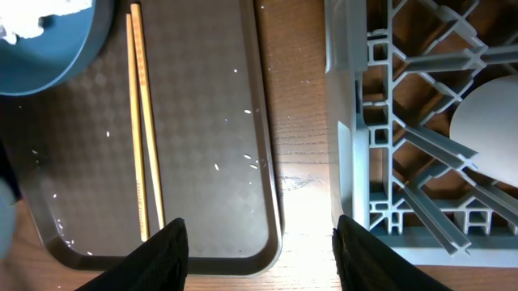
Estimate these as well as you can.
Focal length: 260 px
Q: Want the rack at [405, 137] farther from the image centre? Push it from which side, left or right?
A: left
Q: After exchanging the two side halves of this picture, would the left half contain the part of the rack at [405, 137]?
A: yes
